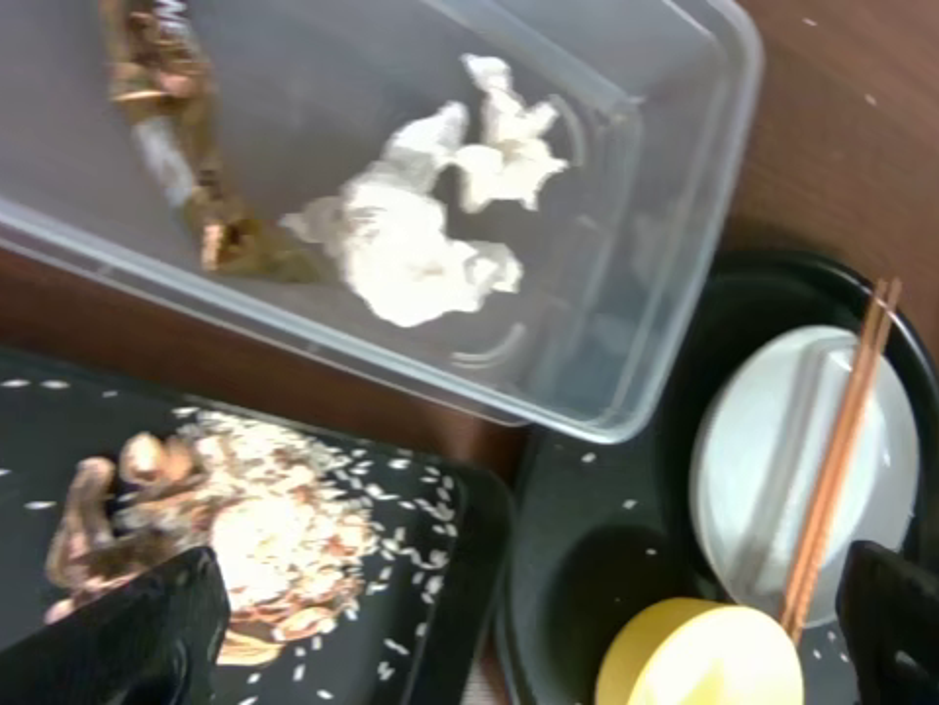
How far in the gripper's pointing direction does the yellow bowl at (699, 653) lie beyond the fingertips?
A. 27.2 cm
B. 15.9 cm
B
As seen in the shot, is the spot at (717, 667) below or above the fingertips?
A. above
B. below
B
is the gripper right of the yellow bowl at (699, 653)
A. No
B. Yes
A
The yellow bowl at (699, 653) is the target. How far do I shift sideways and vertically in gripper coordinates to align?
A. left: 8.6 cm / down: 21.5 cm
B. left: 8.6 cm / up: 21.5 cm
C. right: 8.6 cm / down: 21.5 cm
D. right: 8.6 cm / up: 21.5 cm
C
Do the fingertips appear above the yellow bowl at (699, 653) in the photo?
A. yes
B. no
A
